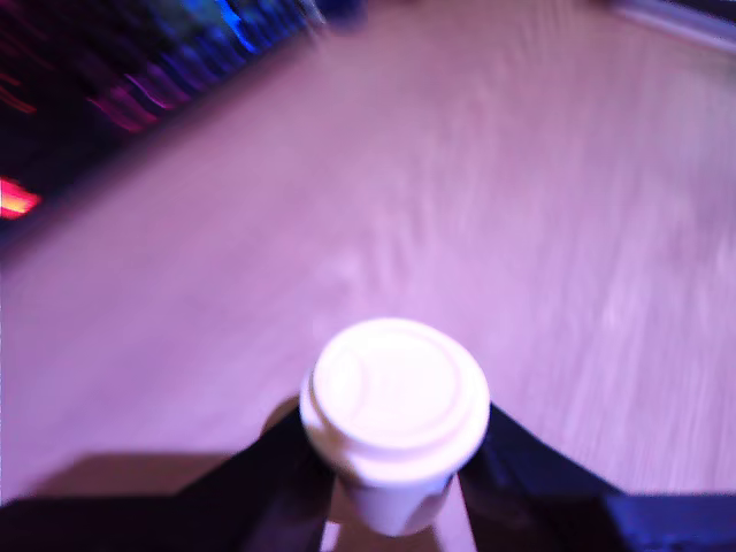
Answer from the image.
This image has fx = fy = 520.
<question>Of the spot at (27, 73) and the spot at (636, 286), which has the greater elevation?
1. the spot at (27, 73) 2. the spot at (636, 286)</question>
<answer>1</answer>
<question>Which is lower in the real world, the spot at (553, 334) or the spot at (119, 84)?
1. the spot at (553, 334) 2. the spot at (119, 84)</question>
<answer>1</answer>
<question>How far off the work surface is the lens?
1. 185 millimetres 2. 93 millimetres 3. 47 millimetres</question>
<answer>1</answer>
